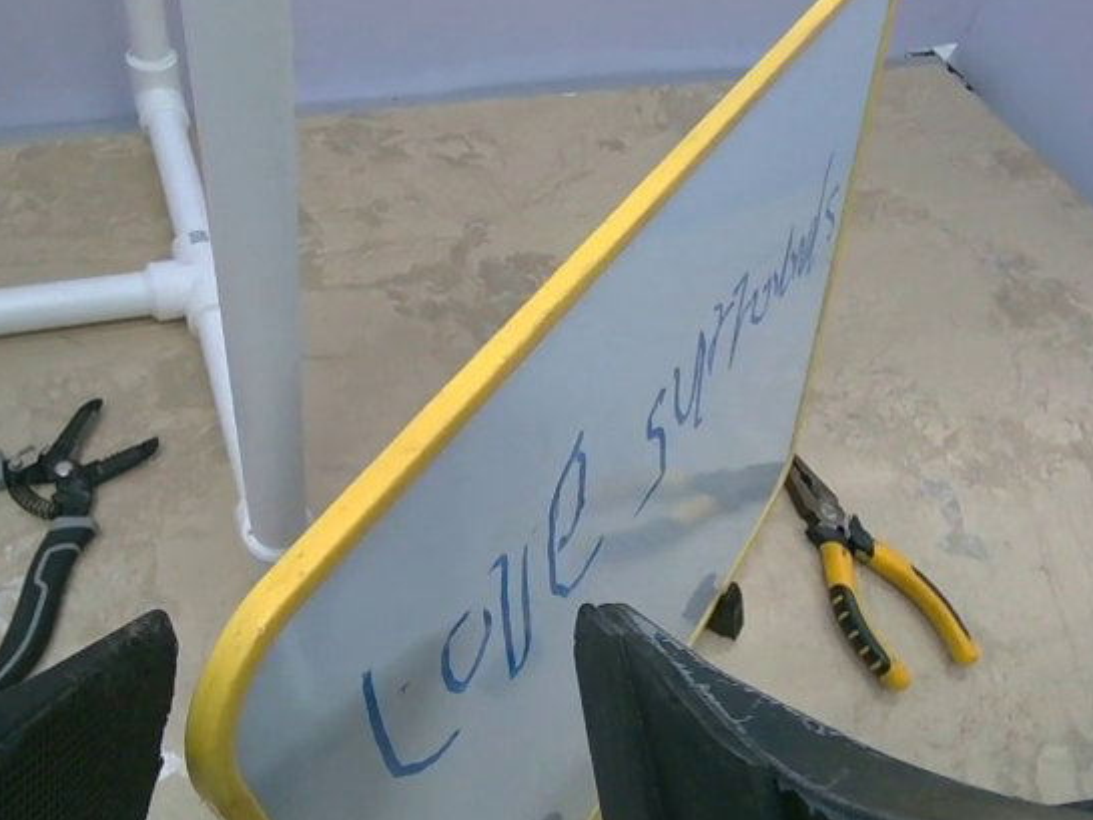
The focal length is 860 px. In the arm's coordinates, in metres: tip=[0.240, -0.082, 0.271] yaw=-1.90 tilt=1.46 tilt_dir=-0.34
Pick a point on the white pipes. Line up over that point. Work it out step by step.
White pipes: pixel (245, 247)
Where the gripper would land: (389, 618)
Offset right in the picture ≈ -0.042 m
Offset up in the picture ≈ 0.127 m
Picture right, in the arm's axes = (cos(yaw), sin(yaw)) = (cos(-1.90), sin(-1.90)) = (-0.323, -0.946)
Picture up, in the arm's axes = (-sin(yaw), cos(yaw)) = (0.946, -0.323)
Move = offset right × picture right + offset up × picture up = -0.042 × (-0.323, -0.946) + 0.127 × (0.946, -0.323) = (0.134, -0.001) m
New position = tip + move = (0.240, -0.082) + (0.134, -0.001) = (0.374, -0.083) m
Length of the move = √(0.134² + (-0.001)²) = 0.134 m
Already lined up (within 0.02 m)? 0.134 ≥ 0.02, so no
